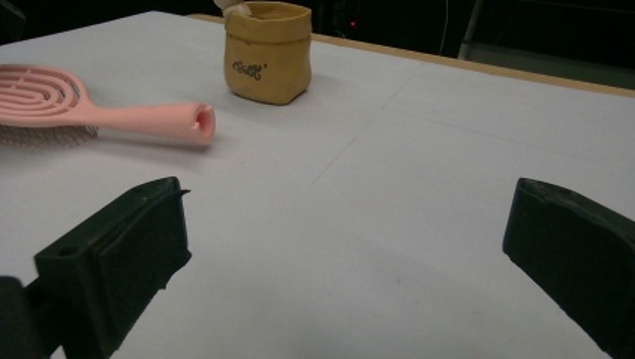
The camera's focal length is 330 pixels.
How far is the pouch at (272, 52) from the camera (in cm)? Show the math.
Real size ≈ 7.6 cm
Edges: (225, 52), (309, 52)
Apparent size = 309 - 225 = 84 px
Depth = focal length * real size / apparent size = 330 * 7.6 / 84 = 29.9 cm
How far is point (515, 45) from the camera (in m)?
1.435
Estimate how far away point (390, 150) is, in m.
0.252
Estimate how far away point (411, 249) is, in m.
0.178
